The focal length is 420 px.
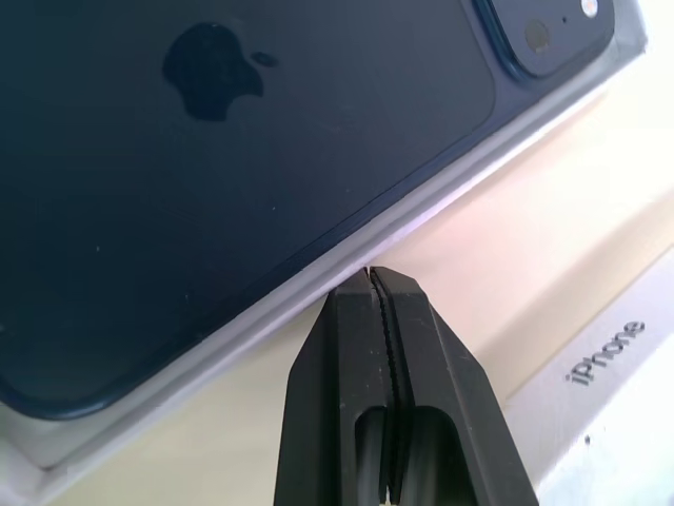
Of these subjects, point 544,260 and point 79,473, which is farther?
point 544,260

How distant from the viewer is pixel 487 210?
11.1cm

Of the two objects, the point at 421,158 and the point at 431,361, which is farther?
the point at 421,158

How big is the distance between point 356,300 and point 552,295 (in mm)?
81

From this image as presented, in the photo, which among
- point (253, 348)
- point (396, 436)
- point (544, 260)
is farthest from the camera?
point (544, 260)

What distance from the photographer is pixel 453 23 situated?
95 millimetres

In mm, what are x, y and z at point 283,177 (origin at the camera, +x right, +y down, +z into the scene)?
(-10, -15, 85)

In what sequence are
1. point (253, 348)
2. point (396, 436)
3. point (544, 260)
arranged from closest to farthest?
point (396, 436)
point (253, 348)
point (544, 260)

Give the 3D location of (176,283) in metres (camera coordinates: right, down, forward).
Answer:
(-0.030, 0.006, 0.081)

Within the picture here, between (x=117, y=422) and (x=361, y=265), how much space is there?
0.057 metres

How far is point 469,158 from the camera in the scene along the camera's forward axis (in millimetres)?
99

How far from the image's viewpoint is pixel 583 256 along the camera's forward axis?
0.131m

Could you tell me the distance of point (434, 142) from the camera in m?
0.097

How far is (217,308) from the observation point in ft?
0.273

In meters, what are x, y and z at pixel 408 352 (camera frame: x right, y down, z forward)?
(0.012, 0.016, 0.065)

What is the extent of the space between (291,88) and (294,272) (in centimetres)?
3.8

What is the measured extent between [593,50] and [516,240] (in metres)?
0.055

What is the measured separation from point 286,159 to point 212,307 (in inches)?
1.32

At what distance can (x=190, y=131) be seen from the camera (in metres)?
0.078

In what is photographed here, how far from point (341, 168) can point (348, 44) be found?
26mm

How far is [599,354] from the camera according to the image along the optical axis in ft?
0.374

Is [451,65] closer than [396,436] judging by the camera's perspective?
No

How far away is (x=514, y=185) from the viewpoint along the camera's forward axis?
11.4 cm
